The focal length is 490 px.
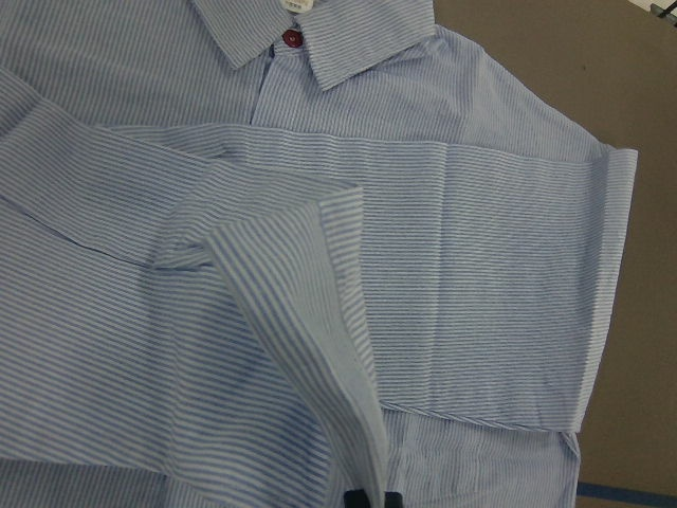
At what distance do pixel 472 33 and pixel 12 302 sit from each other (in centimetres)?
34.1

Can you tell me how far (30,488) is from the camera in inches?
9.94

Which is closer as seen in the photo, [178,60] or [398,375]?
[178,60]

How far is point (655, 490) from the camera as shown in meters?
0.382

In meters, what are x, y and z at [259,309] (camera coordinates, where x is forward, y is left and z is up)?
(0.170, 0.027, -0.018)

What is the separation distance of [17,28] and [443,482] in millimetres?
372

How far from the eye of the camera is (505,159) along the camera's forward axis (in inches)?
14.23

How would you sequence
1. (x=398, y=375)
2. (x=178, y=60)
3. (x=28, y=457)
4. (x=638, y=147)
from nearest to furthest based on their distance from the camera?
(x=28, y=457), (x=178, y=60), (x=398, y=375), (x=638, y=147)

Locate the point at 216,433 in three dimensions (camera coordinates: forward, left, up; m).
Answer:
(0.208, 0.052, -0.075)

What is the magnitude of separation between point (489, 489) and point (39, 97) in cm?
36.7

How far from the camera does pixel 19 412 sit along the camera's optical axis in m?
0.213

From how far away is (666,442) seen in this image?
0.390m

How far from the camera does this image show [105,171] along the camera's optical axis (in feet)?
0.880

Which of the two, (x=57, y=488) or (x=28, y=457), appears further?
(x=57, y=488)

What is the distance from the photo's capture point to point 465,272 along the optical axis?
1.124 feet

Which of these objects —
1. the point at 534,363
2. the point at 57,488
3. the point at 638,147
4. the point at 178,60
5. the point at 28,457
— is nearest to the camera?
the point at 28,457

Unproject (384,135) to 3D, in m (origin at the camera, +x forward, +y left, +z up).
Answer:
(0.336, -0.031, 0.082)

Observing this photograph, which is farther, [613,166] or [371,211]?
[613,166]

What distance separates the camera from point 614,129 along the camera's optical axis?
0.400 meters

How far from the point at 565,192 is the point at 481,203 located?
7.6cm

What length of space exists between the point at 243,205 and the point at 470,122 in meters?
0.185

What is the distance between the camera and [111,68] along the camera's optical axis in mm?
281

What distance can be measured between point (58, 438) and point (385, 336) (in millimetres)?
188
